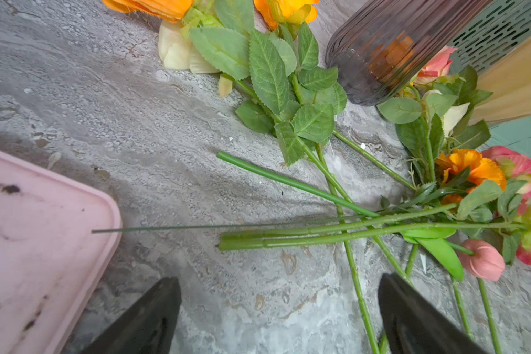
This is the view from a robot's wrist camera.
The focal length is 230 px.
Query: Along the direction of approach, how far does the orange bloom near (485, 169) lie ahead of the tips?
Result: 15.7 cm
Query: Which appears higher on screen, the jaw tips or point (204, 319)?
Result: the jaw tips
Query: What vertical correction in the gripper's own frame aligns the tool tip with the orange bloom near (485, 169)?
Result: 4.4 cm down
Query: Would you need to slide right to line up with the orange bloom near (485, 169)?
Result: yes
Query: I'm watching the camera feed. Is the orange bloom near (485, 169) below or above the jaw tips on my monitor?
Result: above
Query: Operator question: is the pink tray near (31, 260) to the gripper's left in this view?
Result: yes
